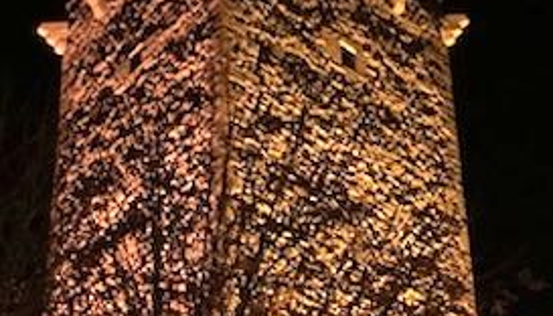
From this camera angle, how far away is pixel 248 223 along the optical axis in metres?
9.83

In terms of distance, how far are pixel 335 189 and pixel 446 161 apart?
1.97m

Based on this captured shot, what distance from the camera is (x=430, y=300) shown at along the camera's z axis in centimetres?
1104

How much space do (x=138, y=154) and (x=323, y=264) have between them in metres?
1.95

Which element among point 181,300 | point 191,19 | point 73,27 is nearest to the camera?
point 181,300

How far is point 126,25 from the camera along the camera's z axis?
1233cm

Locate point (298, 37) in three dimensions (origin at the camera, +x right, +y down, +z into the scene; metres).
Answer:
(0.20, -1.09, 11.55)

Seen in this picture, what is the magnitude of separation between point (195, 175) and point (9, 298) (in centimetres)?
175

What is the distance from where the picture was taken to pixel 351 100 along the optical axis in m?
11.7

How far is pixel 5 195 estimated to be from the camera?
33.9 feet

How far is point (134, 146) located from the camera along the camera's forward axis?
36.7 ft

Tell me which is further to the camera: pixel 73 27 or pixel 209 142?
pixel 73 27

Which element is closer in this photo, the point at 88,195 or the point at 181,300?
the point at 181,300

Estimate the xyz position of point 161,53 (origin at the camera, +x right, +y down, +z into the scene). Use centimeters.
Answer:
(-104, -94, 1146)

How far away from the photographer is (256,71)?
10847 mm

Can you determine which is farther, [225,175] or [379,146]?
[379,146]

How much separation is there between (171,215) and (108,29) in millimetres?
3190

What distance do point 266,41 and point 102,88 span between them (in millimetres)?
1934

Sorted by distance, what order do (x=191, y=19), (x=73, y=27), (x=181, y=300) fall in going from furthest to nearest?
(x=73, y=27)
(x=191, y=19)
(x=181, y=300)

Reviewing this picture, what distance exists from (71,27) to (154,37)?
1.93 m

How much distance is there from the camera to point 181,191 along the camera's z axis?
10228 millimetres

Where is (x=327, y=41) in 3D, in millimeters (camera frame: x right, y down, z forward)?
(470, -1082, 11886)

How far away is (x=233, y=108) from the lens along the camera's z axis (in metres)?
10.4
